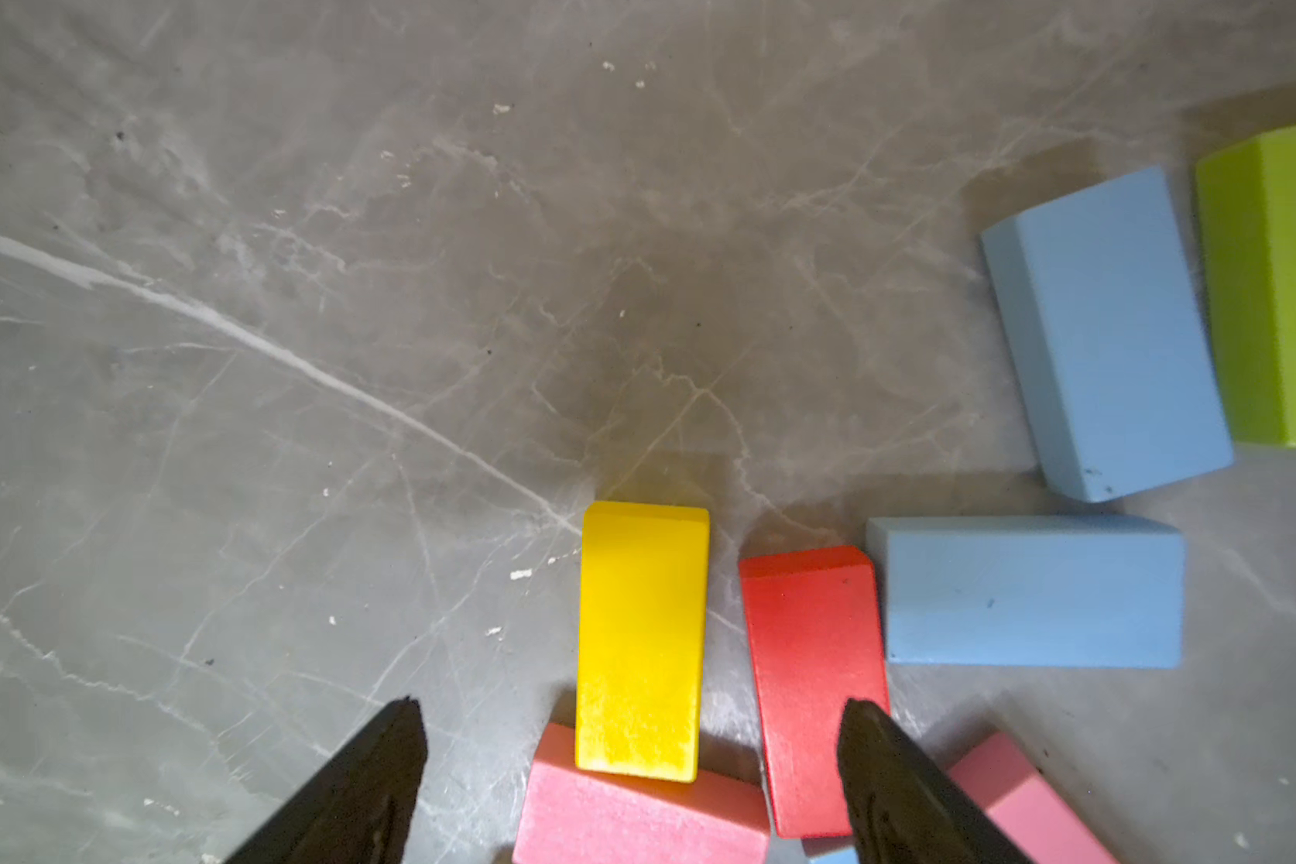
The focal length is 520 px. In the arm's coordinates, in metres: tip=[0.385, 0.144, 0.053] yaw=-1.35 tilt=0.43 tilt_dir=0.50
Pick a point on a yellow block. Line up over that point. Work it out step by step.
Yellow block: at (642, 639)
Going straight down, the gripper lands at: (641, 641)
Error right in the picture ≈ 0.000 m
Error up in the picture ≈ 0.001 m
Picture right, in the arm's axes = (cos(yaw), sin(yaw)) = (cos(-1.35), sin(-1.35)) = (0.219, -0.976)
Picture up, in the arm's axes = (-sin(yaw), cos(yaw)) = (0.976, 0.219)
Move = error right × picture right + error up × picture up = 0.000 × (0.219, -0.976) + 0.001 × (0.976, 0.219) = (0.001, 0.000) m
New position = tip + move = (0.385, 0.144) + (0.001, 0.000) = (0.386, 0.144) m
Length of the move = √(0.001² + 0.000²) = 0.001 m
Already lined up (within 0.02 m)? 0.001 < 0.02, so yes
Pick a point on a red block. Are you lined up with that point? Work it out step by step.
Red block: at (809, 687)
Going straight down, the gripper lands at: (641, 641)
Error right in the picture ≈ 0.040 m
Error up in the picture ≈ -0.007 m
Picture right, in the arm's axes = (cos(yaw), sin(yaw)) = (cos(-1.35), sin(-1.35)) = (0.219, -0.976)
Picture up, in the arm's axes = (-sin(yaw), cos(yaw)) = (0.976, 0.219)
Move = error right × picture right + error up × picture up = 0.040 × (0.219, -0.976) + (-0.007) × (0.976, 0.219) = (0.002, -0.041) m
New position = tip + move = (0.385, 0.144) + (0.002, -0.041) = (0.387, 0.103) m
Length of the move = √(0.002² + (-0.041)²) = 0.041 m
Lined up (within 0.02 m)? 0.041 ≥ 0.02, so no
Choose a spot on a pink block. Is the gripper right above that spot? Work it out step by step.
Pink block: at (642, 834)
Going straight down, the gripper lands at: (641, 641)
Error right in the picture ≈ 0.001 m
Error up in the picture ≈ -0.046 m
Picture right, in the arm's axes = (cos(yaw), sin(yaw)) = (cos(-1.35), sin(-1.35)) = (0.219, -0.976)
Picture up, in the arm's axes = (-sin(yaw), cos(yaw)) = (0.976, 0.219)
Move = error right × picture right + error up × picture up = 0.001 × (0.219, -0.976) + (-0.046) × (0.976, 0.219) = (-0.045, -0.011) m
New position = tip + move = (0.385, 0.144) + (-0.045, -0.011) = (0.340, 0.133) m
Length of the move = √((-0.045)² + (-0.011)²) = 0.046 m
Lined up (within 0.02 m)? 0.046 ≥ 0.02, so no
